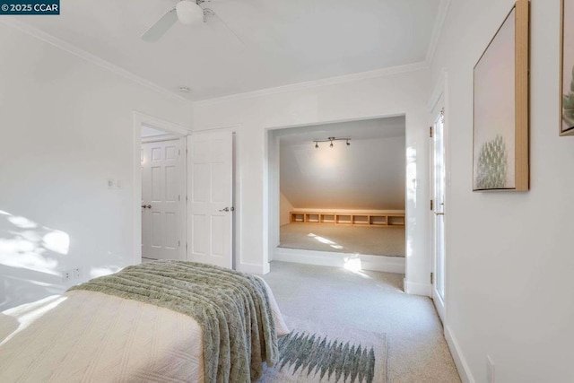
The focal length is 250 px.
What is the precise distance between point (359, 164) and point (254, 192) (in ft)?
10.3

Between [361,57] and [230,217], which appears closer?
[361,57]

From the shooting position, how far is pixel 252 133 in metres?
3.67

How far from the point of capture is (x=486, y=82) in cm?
114

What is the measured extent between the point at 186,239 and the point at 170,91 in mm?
2249

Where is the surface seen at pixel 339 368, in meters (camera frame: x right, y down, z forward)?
(0.35, 1.19, 1.65)

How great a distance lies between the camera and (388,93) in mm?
2984

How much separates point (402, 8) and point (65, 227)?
362cm

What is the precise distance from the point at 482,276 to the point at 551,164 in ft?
2.43

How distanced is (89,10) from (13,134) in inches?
47.9

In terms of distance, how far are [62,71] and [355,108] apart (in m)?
3.16

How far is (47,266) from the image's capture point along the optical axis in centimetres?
227

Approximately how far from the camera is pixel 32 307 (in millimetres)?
1237

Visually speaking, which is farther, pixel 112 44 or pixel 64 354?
pixel 112 44

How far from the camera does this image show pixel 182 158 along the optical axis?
4.02 metres

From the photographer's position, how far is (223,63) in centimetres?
281

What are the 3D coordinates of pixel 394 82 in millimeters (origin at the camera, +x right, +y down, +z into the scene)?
(1291, -1318, 2959)

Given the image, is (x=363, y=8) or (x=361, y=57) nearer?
(x=363, y=8)

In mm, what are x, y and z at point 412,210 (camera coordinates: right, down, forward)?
(1481, 223, 2908)

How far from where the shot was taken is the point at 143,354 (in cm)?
92

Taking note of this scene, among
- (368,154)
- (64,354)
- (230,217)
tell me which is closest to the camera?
(64,354)

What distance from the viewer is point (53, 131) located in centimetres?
234

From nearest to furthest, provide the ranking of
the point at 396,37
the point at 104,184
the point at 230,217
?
1. the point at 396,37
2. the point at 104,184
3. the point at 230,217
